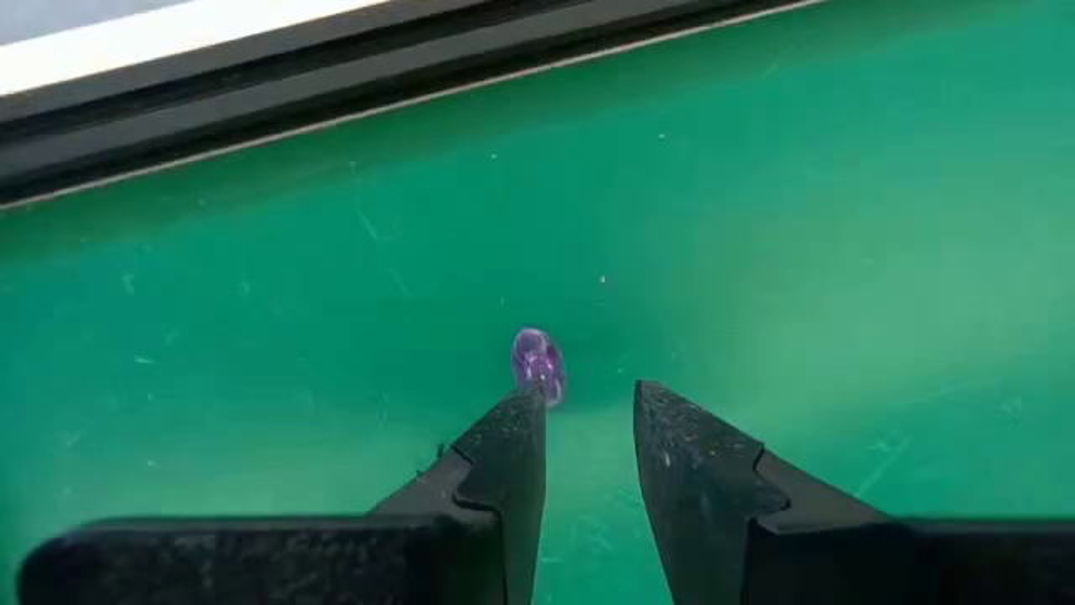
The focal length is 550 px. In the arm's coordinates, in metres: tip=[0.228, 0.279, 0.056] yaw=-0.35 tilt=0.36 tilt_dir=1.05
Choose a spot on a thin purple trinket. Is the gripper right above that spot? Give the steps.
Thin purple trinket: pixel (534, 352)
Where the gripper would land: (564, 371)
Gap right in the image ~ -0.009 m
Gap up in the image ~ 0.006 m
Image right, in the arm's axes = (cos(yaw), sin(yaw)) = (cos(-0.35), sin(-0.35)) = (0.939, -0.343)
Image up, in the arm's axes = (-sin(yaw), cos(yaw)) = (0.343, 0.939)
Move = gap right * image right + gap up * image up = -0.009 * (0.939, -0.343) + 0.006 * (0.343, 0.939) = (-0.006, 0.009) m
Goal = tip + move = (0.228, 0.279) + (-0.006, 0.009) = (0.222, 0.288) m
Distance to move = sqrt((-0.006)**2 + 0.009**2) = 0.011 m
Lined up (within 0.02 m)? 0.011 < 0.02, so yes
